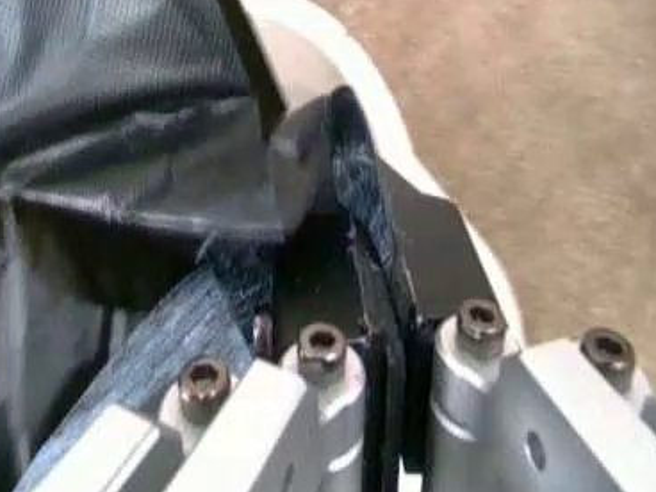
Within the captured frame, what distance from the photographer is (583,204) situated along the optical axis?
1.486ft

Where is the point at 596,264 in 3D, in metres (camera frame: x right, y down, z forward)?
(0.197, 0.009, 0.442)

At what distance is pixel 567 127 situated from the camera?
0.467 meters

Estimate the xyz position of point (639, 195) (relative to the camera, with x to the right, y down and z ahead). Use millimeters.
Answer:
(225, -29, 434)

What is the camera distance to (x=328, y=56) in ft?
0.820

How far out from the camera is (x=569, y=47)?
473 mm

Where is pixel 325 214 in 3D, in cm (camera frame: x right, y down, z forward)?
(-0.1, -0.5, 12.1)

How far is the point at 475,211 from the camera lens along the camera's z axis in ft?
1.628

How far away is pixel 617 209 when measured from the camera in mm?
441

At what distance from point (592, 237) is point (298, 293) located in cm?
39.6

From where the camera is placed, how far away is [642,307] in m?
0.423

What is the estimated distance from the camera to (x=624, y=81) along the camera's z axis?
0.449m

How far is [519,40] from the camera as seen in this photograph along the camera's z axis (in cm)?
49.6
